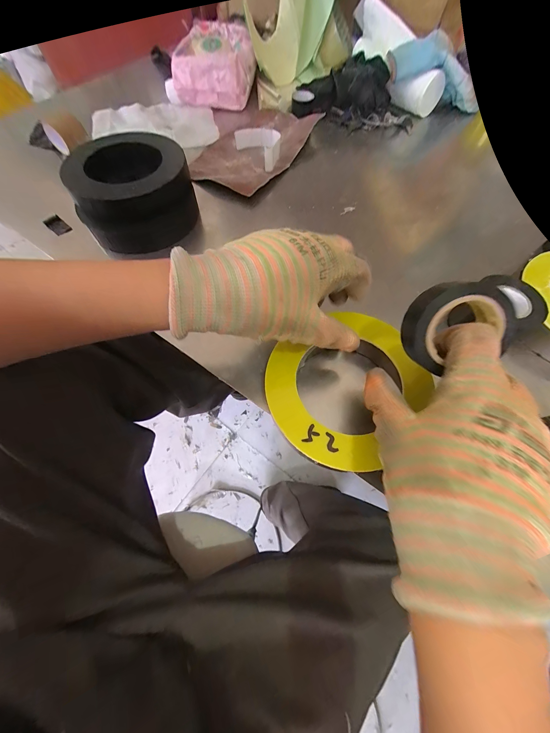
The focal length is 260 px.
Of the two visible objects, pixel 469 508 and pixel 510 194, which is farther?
pixel 510 194

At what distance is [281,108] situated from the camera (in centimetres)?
45.8

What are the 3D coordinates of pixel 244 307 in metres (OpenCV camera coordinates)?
(-0.019, -0.036, 0.160)

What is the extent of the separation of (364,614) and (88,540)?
0.34 meters

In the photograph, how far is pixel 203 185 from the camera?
14.84 inches

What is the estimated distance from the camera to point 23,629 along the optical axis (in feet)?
0.77

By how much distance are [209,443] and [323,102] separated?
93.0cm

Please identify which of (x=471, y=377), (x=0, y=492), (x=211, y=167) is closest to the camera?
(x=471, y=377)

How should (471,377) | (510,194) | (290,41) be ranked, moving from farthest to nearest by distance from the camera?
(510,194), (290,41), (471,377)

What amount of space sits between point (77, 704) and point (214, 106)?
2.602ft

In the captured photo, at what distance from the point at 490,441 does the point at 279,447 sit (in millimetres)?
823

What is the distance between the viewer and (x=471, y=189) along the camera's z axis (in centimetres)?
64.6

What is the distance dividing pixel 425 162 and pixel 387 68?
184mm

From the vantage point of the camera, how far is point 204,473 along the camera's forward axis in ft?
2.91

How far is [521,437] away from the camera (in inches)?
5.02

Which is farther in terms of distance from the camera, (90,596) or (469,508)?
(90,596)

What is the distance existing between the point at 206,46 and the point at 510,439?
28.04 inches

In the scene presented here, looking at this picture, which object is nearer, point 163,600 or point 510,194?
point 163,600

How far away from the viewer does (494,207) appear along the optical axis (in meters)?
0.68

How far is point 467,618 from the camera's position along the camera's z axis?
0.10 m

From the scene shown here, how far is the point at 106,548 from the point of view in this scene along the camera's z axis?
0.28m

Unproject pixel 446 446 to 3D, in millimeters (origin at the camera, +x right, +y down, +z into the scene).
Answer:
(87, 41, 132)

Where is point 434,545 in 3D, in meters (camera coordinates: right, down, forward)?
(0.072, 0.081, 0.118)
